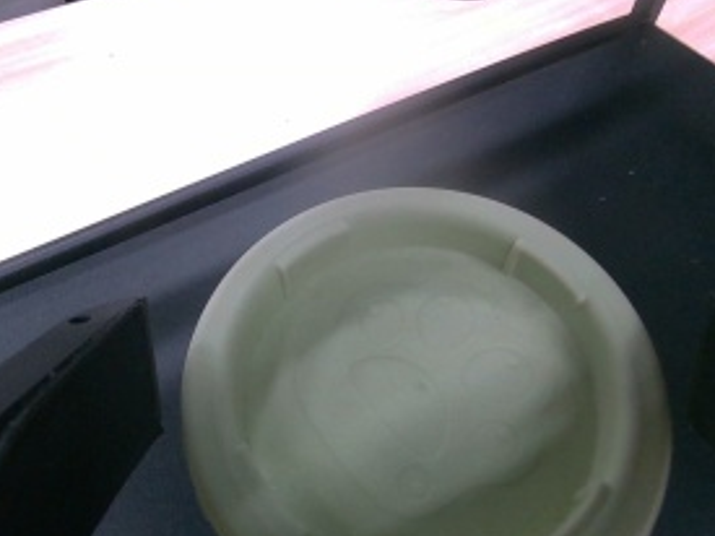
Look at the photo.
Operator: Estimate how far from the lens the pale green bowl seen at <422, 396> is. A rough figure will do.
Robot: 99 mm
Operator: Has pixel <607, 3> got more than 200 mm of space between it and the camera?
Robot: yep
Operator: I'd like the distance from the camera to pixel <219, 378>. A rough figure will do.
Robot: 92 mm
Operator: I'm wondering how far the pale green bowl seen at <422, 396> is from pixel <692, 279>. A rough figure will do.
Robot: 141 mm
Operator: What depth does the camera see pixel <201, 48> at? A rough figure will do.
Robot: 284 mm
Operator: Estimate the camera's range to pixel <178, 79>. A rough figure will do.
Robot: 269 mm
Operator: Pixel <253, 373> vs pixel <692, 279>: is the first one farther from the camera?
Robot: nope
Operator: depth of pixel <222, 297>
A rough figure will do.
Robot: 101 mm
